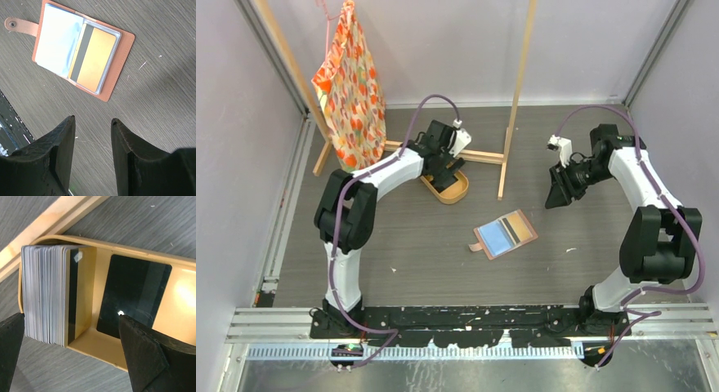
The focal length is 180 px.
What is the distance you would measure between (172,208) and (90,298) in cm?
10.5

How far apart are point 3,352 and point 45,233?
0.322 feet

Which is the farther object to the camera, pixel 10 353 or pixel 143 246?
pixel 143 246

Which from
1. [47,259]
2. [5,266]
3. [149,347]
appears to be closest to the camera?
[149,347]

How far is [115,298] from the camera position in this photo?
0.597 ft

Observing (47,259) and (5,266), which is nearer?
(47,259)

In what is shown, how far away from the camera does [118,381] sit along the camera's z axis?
0.713 ft

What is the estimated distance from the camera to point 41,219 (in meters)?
0.138

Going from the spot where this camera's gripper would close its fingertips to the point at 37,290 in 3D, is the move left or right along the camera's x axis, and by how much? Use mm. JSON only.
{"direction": "left", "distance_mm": 27}

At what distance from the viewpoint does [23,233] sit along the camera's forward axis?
0.478 ft

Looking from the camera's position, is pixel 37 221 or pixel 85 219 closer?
pixel 37 221

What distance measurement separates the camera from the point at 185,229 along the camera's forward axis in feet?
0.501

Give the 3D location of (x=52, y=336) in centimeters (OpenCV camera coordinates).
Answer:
(-4.1, 3.8, 15.2)

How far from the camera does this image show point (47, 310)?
0.145 meters

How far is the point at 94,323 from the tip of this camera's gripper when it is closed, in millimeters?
56

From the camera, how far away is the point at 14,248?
5.98 inches

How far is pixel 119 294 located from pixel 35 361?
167 mm

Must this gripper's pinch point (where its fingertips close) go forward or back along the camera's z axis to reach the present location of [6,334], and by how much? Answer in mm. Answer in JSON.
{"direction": "back", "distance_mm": 46}

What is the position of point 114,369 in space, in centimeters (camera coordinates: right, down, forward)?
(2.0, 8.9, 21.3)

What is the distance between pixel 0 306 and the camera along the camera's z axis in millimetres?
236

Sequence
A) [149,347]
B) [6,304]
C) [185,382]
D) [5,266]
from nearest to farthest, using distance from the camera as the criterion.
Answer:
1. [185,382]
2. [149,347]
3. [5,266]
4. [6,304]

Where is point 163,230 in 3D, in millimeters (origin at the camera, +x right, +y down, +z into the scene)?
(55, -54, 157)

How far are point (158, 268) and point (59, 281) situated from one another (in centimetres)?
8.8

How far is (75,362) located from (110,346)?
7.2 cm

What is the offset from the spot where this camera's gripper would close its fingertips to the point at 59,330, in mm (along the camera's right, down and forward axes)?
(-11, 13, 2)

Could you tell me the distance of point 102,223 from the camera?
168mm

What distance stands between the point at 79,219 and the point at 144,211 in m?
0.058
